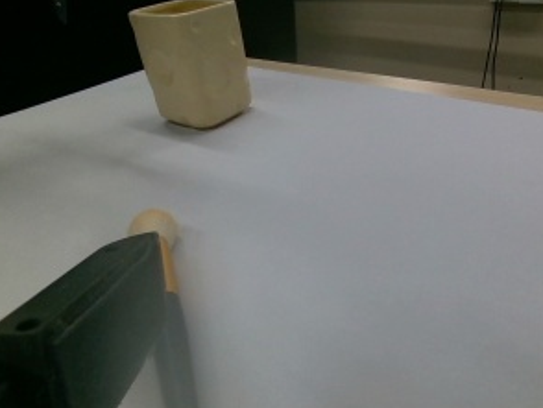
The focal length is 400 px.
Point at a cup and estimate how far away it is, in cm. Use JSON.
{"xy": [185, 30], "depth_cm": 34.8}
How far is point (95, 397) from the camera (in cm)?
6.2
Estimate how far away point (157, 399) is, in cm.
17.3
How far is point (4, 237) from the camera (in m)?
0.28
